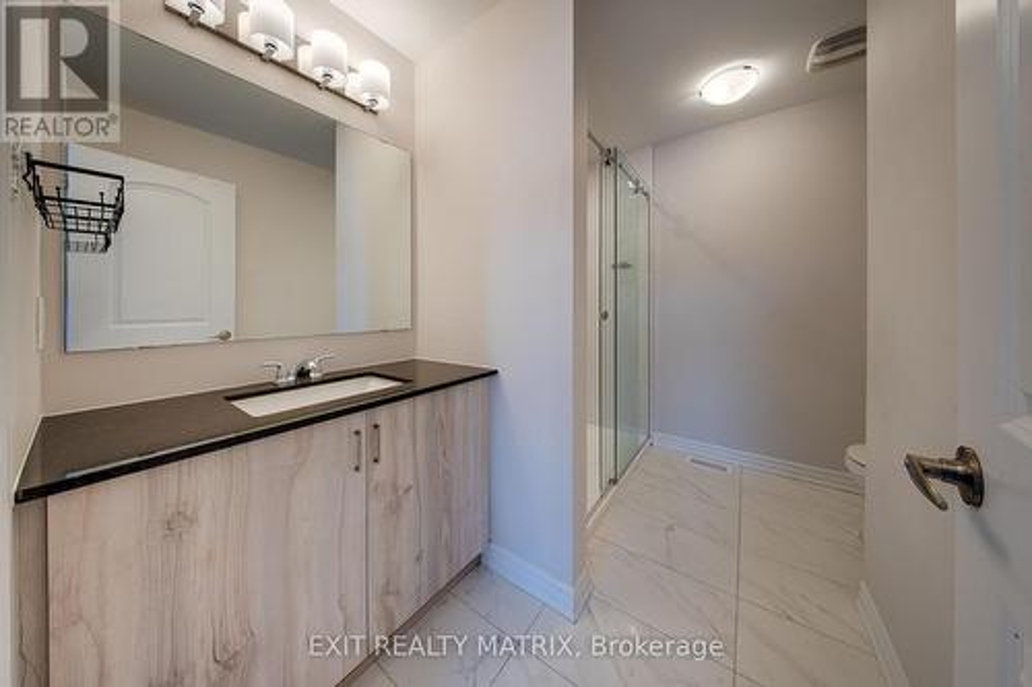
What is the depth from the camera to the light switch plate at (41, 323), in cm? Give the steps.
Opposite edges: (41, 296), (41, 350)
Physical span parallel to the image plane ≈ 13.1 cm
Span in pixels = 350 − 296 = 54 px
Focal length ≈ 370 px
Depth = focal length × physical span / span in pixels = 370 × 13.1 / 54 = 89.8 cm
